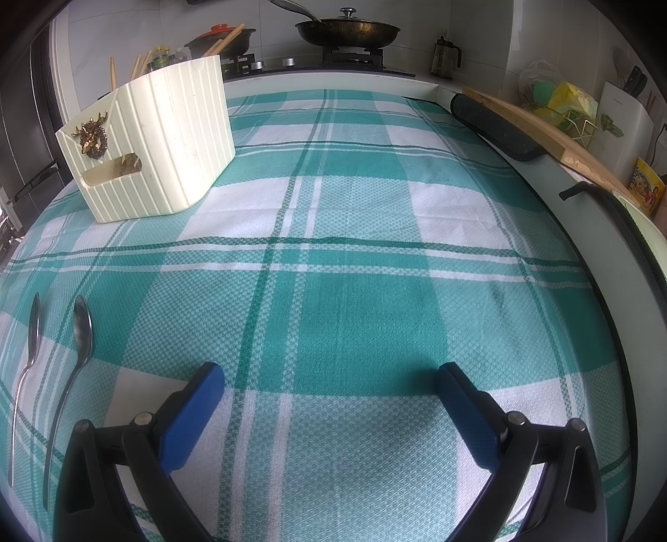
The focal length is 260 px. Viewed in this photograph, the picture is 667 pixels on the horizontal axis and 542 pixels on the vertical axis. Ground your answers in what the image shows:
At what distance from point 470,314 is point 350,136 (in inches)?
9.98

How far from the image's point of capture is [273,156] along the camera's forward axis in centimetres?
24.2

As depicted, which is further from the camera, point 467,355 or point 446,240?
point 446,240

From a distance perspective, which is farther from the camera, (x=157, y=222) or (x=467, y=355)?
(x=157, y=222)

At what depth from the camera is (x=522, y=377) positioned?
0.339ft

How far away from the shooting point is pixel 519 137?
0.202 metres

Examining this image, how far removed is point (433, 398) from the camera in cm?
10.2

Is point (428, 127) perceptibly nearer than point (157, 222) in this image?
No

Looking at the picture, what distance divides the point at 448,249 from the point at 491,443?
130 millimetres

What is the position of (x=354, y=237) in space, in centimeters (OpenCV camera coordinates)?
(1.6, -3.3, 16.4)

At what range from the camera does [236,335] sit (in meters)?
0.123

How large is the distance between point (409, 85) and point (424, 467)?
25.42 inches

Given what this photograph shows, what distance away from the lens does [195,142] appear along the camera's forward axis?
168mm

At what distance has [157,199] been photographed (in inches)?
6.78

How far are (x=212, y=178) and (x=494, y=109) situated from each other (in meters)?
0.386

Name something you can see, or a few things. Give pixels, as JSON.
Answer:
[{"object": "small spoon", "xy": [81, 329]}, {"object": "large spoon", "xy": [31, 334]}]

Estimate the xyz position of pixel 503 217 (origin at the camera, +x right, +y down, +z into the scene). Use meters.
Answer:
(0.157, -0.064, 0.186)

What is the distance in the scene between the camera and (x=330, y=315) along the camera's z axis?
13.0 centimetres
